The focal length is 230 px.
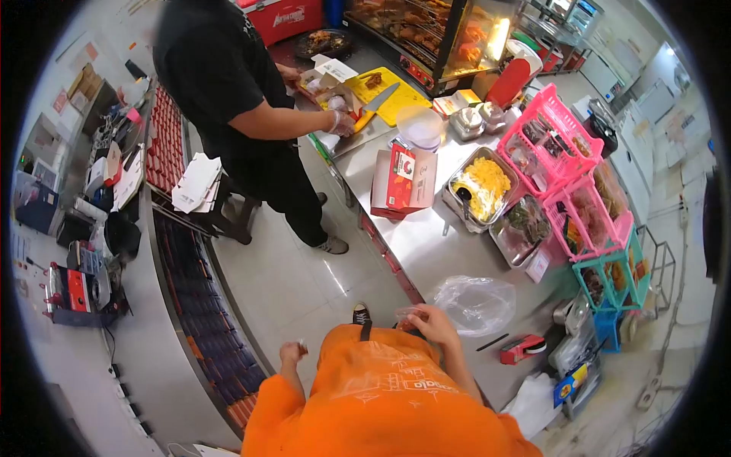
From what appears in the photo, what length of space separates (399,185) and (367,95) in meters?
0.55

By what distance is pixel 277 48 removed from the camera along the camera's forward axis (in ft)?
3.35

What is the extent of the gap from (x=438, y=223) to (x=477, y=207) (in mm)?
152

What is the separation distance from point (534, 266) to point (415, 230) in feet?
1.61

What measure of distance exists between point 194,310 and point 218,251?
70.7cm

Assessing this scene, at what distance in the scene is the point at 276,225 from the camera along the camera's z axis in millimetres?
1568

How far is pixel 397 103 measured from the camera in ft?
2.96

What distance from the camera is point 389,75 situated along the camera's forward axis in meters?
0.95

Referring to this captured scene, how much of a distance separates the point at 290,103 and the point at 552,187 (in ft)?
3.29

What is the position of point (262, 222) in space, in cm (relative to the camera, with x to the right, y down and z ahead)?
(-77.2, -2.8, 158.4)

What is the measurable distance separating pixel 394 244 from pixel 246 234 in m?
1.21

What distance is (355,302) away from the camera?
4.639 ft

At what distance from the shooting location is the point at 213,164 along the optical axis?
106.5 cm

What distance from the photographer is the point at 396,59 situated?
3.302 ft

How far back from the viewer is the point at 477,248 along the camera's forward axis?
2.490 feet

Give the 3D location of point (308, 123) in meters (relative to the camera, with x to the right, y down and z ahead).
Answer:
(-0.171, -0.289, 0.601)

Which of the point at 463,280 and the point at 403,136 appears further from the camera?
the point at 403,136

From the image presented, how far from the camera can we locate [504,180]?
0.78 meters

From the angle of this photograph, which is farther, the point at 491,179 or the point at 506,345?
the point at 491,179

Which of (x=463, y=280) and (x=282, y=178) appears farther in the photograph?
(x=282, y=178)

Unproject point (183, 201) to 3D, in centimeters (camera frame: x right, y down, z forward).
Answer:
(-102.5, -13.5, 98.5)
